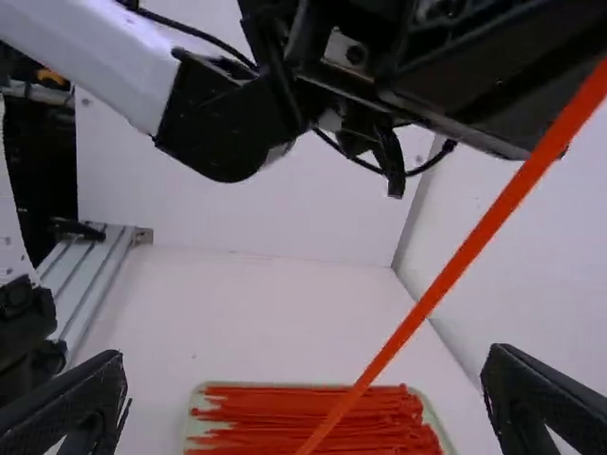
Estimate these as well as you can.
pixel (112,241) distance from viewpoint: 0.76 m
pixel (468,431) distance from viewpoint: 0.57 m
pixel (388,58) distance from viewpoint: 0.11 m
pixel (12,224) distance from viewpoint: 0.33 m
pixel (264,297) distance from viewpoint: 0.77 m
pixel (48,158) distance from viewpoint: 1.55 m
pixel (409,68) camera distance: 0.10 m
